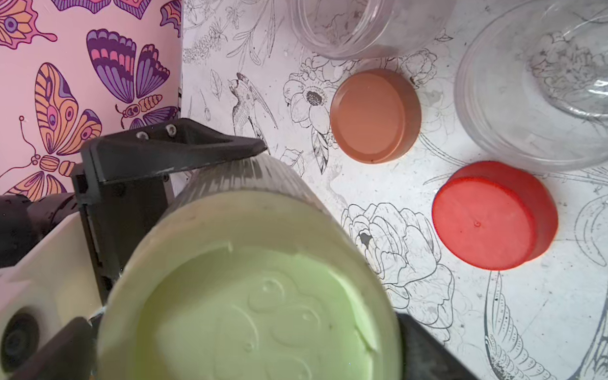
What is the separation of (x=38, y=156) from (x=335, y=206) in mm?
547

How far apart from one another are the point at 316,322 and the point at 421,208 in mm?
264

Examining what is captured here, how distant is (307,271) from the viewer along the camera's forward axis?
0.274 ft

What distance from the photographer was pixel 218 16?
465 mm

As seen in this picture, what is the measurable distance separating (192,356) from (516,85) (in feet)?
0.859

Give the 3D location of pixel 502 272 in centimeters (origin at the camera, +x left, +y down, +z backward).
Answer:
(-14.7, 5.6, -30.1)

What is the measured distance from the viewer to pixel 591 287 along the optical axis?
0.267 meters

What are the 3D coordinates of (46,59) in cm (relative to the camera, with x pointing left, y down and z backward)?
(43.6, -20.5, -47.0)

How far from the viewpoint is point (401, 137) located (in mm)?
306

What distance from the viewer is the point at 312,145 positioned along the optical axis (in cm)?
40.1

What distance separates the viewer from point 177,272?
0.080 metres

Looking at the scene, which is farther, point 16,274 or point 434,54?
point 434,54

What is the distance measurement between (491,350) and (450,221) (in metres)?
0.114

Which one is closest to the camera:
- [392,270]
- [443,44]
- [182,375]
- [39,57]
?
[182,375]

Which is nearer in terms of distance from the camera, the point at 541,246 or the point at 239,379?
the point at 239,379

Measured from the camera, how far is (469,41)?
0.884 feet

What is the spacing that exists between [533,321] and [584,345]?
2.7 centimetres

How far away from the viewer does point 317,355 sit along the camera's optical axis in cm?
8.9

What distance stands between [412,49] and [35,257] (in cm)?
29.0

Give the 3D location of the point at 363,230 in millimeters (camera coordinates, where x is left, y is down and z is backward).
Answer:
(-58, 38, -382)

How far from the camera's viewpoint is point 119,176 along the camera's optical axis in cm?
15.8

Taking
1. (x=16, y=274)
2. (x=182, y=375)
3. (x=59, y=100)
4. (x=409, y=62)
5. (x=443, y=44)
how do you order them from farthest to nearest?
(x=59, y=100) → (x=409, y=62) → (x=443, y=44) → (x=16, y=274) → (x=182, y=375)

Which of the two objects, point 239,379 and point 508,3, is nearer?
point 239,379
